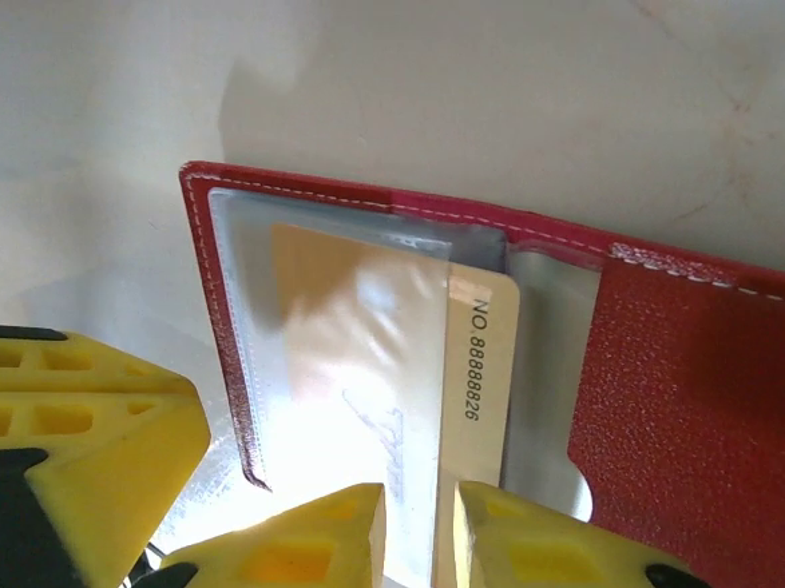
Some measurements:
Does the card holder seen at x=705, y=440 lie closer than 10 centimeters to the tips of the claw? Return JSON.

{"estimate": true}

